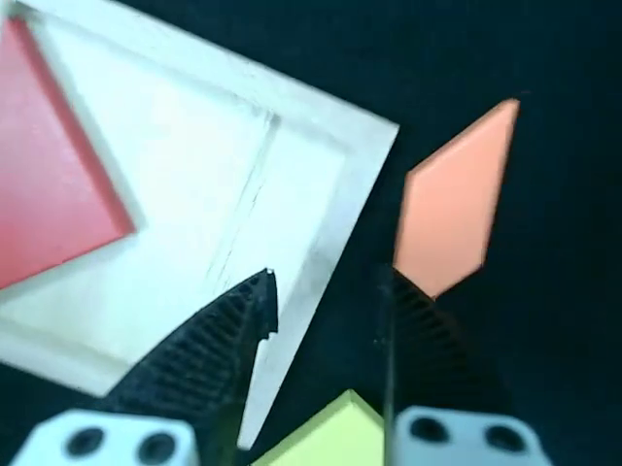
pixel 339,397 camera range ... 0.16 meters
range to pixel 82,154 ... 0.14 meters
viewer distance to pixel 365,299 ... 0.15 meters
pixel 581,107 camera depth ... 0.13 meters
sensor-to-pixel 64,116 distance ... 0.13 meters
